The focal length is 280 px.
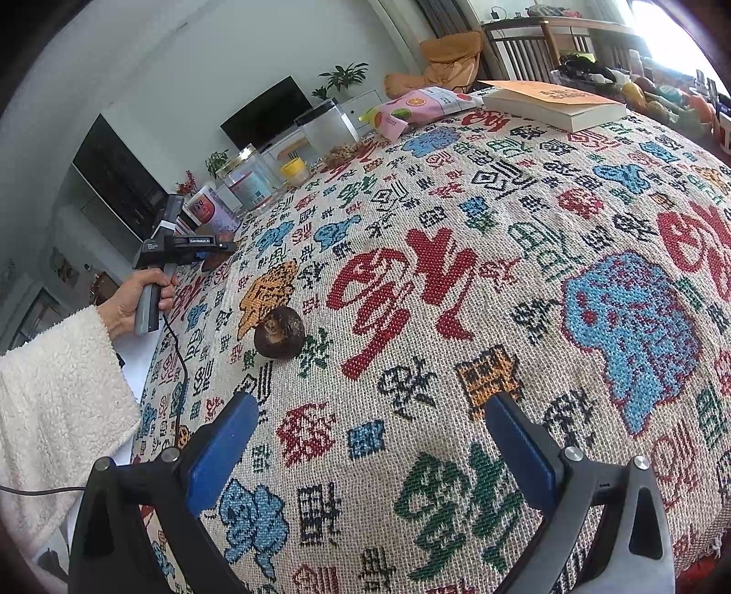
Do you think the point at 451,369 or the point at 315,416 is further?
the point at 315,416

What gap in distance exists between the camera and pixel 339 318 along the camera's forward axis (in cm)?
21.3

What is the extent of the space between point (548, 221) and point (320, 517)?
0.815ft

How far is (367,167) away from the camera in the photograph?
1.246 ft

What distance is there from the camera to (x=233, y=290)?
1.140ft

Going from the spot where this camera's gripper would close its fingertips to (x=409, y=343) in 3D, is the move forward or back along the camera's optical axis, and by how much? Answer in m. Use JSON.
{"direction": "forward", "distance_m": 0.042}

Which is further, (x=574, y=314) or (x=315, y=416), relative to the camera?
(x=315, y=416)

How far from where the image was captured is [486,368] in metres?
0.138

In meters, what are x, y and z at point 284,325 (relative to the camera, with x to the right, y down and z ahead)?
(-0.064, 0.008, 0.204)

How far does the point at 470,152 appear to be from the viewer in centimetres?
27.4

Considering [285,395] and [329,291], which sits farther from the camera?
[329,291]

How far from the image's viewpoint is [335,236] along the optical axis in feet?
0.962

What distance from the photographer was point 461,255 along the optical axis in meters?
0.192

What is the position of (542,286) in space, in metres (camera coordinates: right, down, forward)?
(0.103, -0.017, 0.145)

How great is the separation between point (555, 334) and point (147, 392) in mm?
510

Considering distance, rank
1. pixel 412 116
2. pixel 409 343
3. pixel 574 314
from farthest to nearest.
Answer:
pixel 412 116 > pixel 409 343 > pixel 574 314

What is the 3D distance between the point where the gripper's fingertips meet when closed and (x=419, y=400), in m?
0.033

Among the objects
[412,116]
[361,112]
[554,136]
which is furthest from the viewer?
[361,112]

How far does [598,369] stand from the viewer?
104 mm

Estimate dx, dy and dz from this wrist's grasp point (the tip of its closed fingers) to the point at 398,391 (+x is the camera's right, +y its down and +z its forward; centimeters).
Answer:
(1.5, 0.8, 2.7)

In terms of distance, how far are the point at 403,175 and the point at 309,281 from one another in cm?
17.4

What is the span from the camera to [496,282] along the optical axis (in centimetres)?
16.5

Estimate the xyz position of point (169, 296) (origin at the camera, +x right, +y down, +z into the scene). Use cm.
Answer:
(-29.6, -2.7, 34.0)

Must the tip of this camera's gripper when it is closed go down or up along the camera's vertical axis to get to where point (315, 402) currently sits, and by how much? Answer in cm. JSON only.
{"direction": "down", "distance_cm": 2.2}

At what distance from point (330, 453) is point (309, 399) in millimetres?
44

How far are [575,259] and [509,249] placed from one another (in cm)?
4.8

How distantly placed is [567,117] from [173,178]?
3413 millimetres
